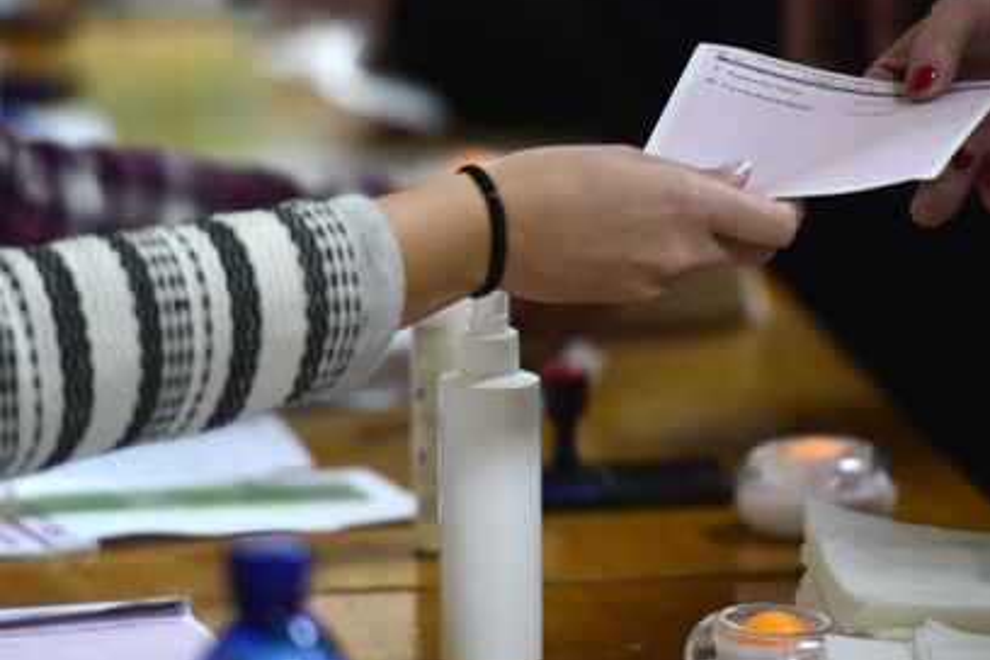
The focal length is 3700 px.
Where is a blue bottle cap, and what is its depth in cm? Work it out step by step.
Location: (270, 571)
Edges: (234, 585), (309, 554)
Span in pixels = sqrt((309 - 234)**2 + (585 - 554)**2) = 81 px
Physical span ~ 3.0 cm
Depth = focal length * physical span / span in pixels = 3700 * 3.0 / 81 = 137.0 cm
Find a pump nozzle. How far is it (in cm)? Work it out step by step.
Location: (488, 338)
Edges: (484, 377), (496, 292)
Span in pixels = sqrt((496 - 484)**2 + (377 - 292)**2) = 86 px
Physical span ~ 4.1 cm
Depth = focal length * physical span / span in pixels = 3700 * 4.1 / 86 = 176.4 cm
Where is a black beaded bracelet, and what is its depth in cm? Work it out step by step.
Location: (493, 229)
Edges: (481, 168), (498, 287)
Span in pixels = sqrt((498 - 481)**2 + (287 - 168)**2) = 120 px
Physical span ~ 5.6 cm
Depth = focal length * physical span / span in pixels = 3700 * 5.6 / 120 = 172.7 cm
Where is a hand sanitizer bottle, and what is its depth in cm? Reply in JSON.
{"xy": [488, 501], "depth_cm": 174.8}
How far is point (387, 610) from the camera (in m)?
1.892
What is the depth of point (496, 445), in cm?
174.1
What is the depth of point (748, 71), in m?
1.759
